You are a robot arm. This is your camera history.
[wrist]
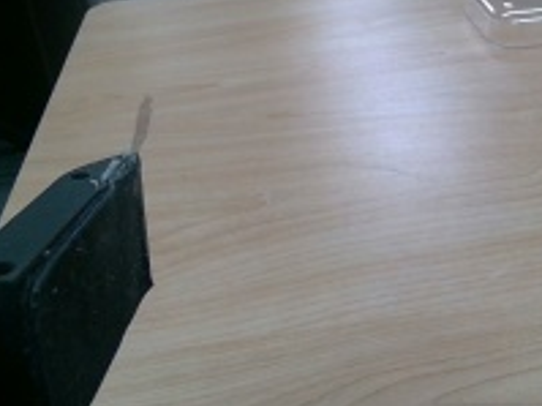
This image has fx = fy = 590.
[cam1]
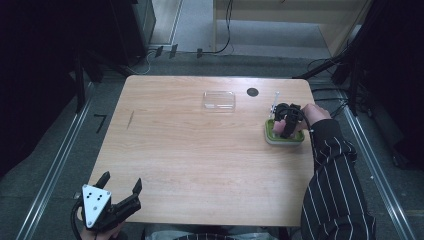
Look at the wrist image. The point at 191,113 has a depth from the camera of 42.9 centimetres.
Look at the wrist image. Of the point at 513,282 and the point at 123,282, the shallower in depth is the point at 123,282.
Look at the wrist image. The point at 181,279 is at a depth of 30.8 centimetres.
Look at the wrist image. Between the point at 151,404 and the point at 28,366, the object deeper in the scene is the point at 151,404.
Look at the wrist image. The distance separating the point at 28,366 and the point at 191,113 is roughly 36.9 centimetres.
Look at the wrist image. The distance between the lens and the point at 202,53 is 49.9 centimetres.
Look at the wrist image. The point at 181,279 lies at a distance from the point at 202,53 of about 25.3 centimetres.
